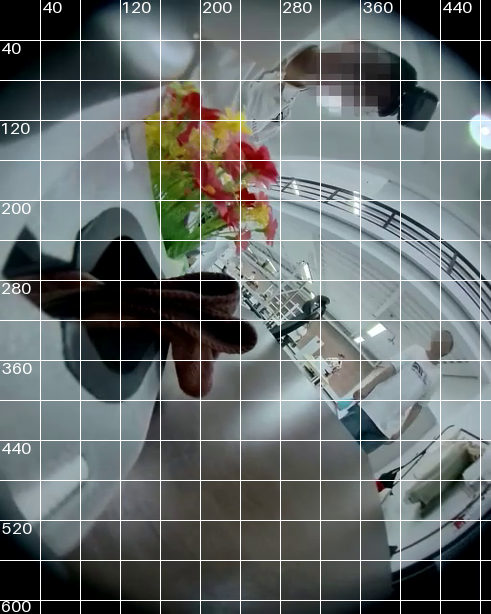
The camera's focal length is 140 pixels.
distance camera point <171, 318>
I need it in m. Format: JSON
{"value_m": 0.080}

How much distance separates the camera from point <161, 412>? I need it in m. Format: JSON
{"value_m": 0.095}

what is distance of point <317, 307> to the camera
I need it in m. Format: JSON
{"value_m": 0.913}

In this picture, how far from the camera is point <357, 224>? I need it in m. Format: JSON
{"value_m": 1.765}

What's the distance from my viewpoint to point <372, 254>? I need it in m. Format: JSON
{"value_m": 1.592}

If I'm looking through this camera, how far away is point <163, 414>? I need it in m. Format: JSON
{"value_m": 0.094}

